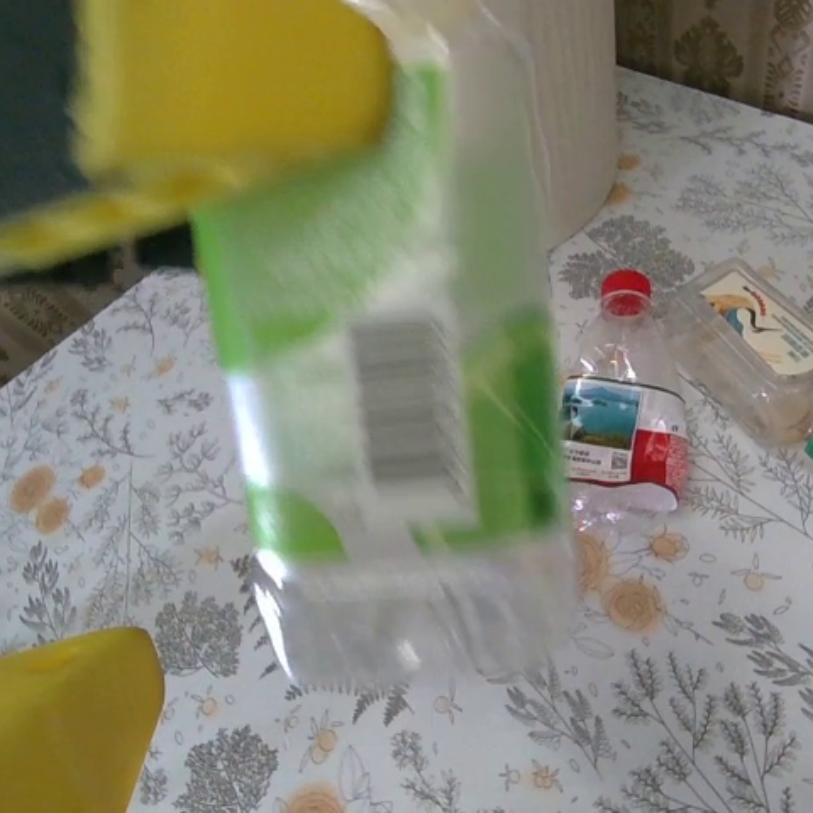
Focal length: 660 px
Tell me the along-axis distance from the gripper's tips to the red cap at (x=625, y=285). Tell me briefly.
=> 34.1 centimetres ahead.
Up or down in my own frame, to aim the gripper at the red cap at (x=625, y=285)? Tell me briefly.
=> Move down.
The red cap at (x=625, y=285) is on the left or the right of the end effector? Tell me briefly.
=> Right, as far as I can tell.
